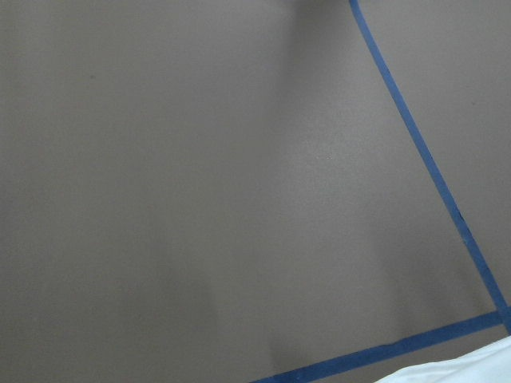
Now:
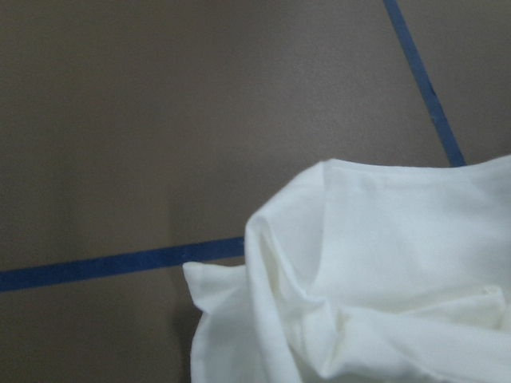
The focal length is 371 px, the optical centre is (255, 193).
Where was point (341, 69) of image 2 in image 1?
[370, 179]
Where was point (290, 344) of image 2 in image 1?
out of view
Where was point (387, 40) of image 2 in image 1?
[399, 149]
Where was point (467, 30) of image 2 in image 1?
[455, 134]
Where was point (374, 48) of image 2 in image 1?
[390, 157]
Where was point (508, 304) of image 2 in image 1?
out of view
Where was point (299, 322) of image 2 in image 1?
out of view
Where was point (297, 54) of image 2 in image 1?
[336, 170]
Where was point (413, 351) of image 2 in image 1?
out of view
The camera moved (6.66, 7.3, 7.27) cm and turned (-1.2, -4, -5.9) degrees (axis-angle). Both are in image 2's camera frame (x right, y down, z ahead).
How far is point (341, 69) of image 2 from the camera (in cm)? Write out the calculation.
In image 1: (370, 179)
Lens distortion: small
Without the rotation = (370, 179) rotated by (1.2, 4, 5.9) degrees = (400, 184)
Parallax in y = 184 - 69 = 115 px
Pixels from centre = 184 - 193 = -9 px
Depth = (focal length * move down - pixels from centre * move ahead) / parallax = (371 * 7.3 - (-9) * 7.27) / 115 = (2708.3 - (-65.43)) / 115 = 2773.73 / 115 = 24.1 cm
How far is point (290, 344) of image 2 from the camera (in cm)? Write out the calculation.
In image 1: out of view, so can't triangulate
Depth by eye: about 17.1 cm
